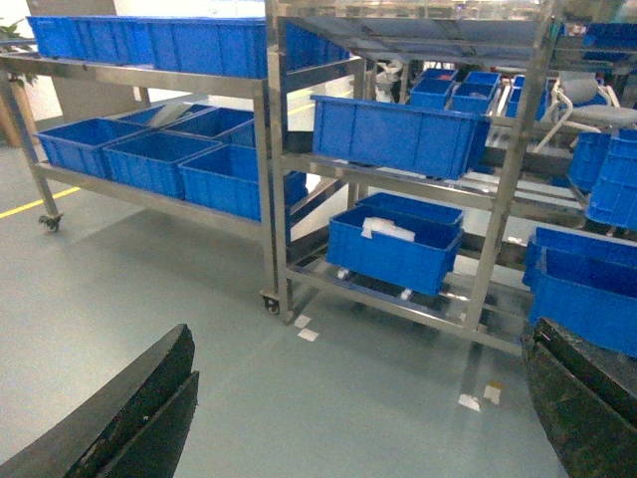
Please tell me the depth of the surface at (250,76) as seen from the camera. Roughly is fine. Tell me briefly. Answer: Looks like 122 centimeters.
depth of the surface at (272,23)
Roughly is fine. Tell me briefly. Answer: About 105 centimeters from the camera.
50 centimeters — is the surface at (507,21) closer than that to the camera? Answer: no
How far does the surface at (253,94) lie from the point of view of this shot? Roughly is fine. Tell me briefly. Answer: I'd say 119 centimeters.
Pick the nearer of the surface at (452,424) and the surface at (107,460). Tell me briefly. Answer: The surface at (107,460), I think.
